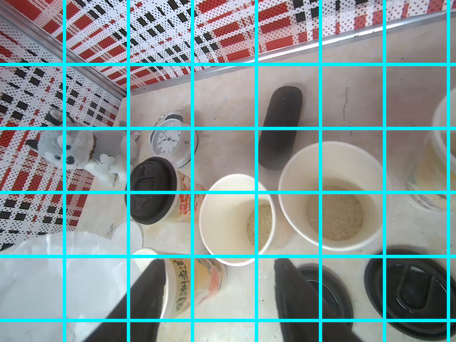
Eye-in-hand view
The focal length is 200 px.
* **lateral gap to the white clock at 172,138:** Left 11.6 cm
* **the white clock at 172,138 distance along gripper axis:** 40.8 cm
